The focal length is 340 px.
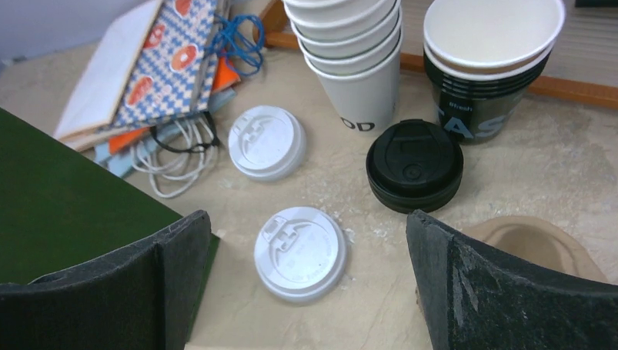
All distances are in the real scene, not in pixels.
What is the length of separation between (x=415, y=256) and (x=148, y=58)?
20.41 inches

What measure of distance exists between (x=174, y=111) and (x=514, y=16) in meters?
0.37

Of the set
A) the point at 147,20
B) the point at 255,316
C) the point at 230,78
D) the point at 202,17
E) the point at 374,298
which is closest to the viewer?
the point at 374,298

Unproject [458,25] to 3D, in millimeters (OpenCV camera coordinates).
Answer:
(106, -107, 238)

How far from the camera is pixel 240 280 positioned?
340 millimetres

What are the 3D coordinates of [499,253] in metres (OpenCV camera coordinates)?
(0.054, 0.022, 0.094)

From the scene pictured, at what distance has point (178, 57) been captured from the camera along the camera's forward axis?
0.48 metres

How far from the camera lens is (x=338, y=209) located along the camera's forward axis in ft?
1.13

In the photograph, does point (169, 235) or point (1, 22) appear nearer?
point (169, 235)

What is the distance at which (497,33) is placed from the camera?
0.23m

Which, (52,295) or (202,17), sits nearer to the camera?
(52,295)

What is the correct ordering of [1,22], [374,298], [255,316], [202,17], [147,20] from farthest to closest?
[1,22], [147,20], [202,17], [255,316], [374,298]

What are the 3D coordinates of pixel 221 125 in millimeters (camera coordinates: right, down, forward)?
(-117, -65, 447)

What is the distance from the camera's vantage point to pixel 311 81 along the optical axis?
17.11 inches

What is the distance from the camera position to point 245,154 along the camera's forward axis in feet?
1.24

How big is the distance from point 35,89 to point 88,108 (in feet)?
0.82

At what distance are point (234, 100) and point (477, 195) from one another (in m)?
0.33

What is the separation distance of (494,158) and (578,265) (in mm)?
137

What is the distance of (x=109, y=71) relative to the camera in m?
0.53

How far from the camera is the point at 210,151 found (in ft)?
1.41

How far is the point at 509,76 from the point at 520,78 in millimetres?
12

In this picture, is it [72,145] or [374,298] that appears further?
[72,145]

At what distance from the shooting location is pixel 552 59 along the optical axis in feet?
1.08
